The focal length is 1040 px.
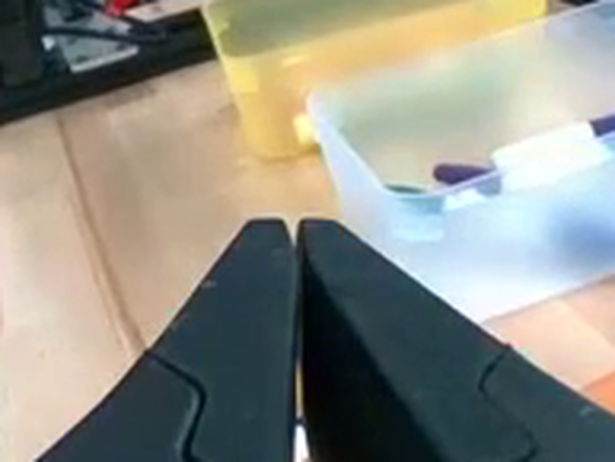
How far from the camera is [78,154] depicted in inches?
25.59

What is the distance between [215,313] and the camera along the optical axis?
83mm

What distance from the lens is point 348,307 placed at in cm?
8.6

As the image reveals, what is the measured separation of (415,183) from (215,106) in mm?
204

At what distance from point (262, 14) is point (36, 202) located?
189 mm

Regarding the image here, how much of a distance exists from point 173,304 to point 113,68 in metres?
0.305

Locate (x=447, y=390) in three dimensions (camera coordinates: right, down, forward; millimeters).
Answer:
(9, 10, 72)

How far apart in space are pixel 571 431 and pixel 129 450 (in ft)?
0.089

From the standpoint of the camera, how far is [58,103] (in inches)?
28.79

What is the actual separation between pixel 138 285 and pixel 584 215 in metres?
0.210

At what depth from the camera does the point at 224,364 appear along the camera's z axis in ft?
0.245

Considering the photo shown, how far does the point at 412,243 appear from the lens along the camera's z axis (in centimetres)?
40.2

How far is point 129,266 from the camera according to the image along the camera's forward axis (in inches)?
20.36

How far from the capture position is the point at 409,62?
515 mm

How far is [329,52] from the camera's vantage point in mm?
560

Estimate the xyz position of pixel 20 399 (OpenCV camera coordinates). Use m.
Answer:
(-0.121, 0.070, 0.438)

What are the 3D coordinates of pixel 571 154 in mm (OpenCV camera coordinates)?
(100, -30, 404)

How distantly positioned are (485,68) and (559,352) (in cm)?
16.7
